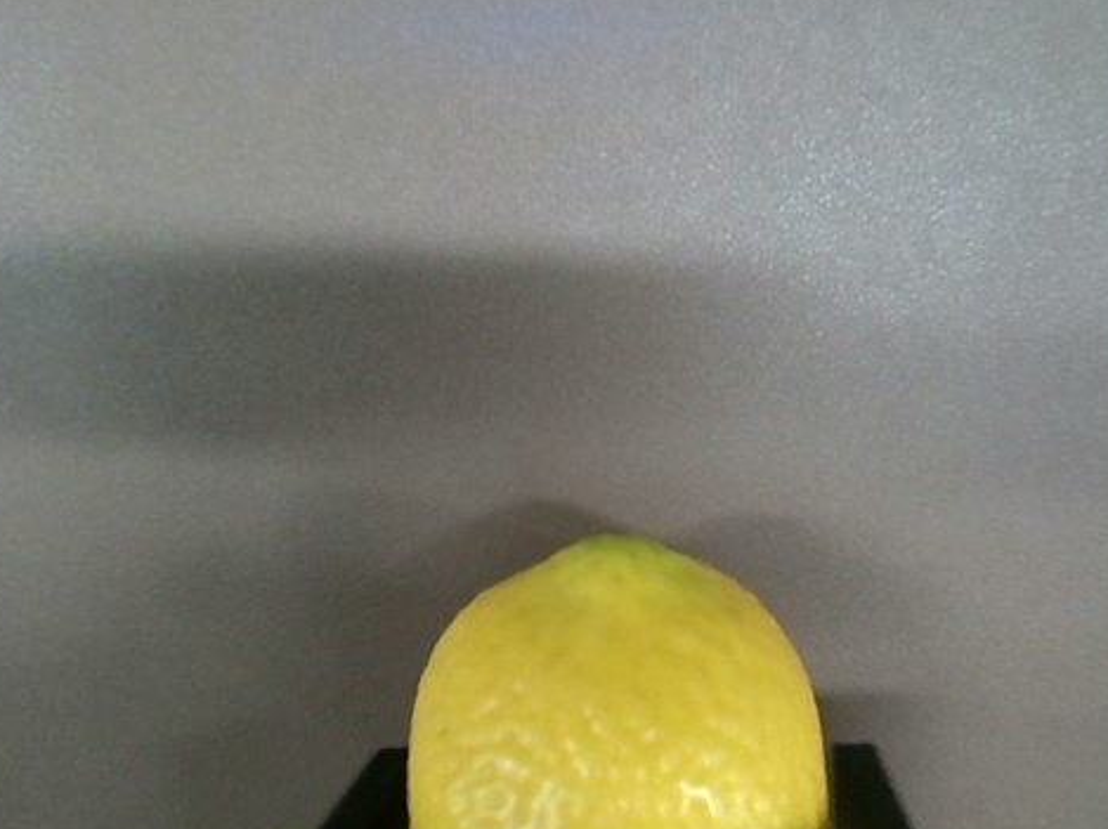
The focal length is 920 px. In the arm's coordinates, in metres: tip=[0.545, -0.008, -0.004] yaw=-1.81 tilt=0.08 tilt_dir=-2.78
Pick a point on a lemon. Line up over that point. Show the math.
Lemon: at (622, 804)
Spot straight below the gripper: (628, 775)
Gap right in the picture ~ 0.000 m
Gap up in the picture ~ 0.025 m, after correcting for the viewing angle (in raw pixels, the point is below the landing spot)
Picture right, in the arm's axes = (cos(yaw), sin(yaw)) = (cos(-1.81), sin(-1.81)) = (-0.237, -0.972)
Picture up, in the arm's axes = (-sin(yaw), cos(yaw)) = (0.972, -0.237)
Move = gap right * picture right + gap up * picture up = 0.000 * (-0.237, -0.972) + 0.025 * (0.972, -0.237) = (0.024, -0.006) m
Target = tip + move = (0.545, -0.008) + (0.024, -0.006) = (0.569, -0.014) m
Length of the move = sqrt(0.024**2 + (-0.006)**2) = 0.025 m
Lined up before the move (within 0.02 m)? 0.025 >= 0.02, so no
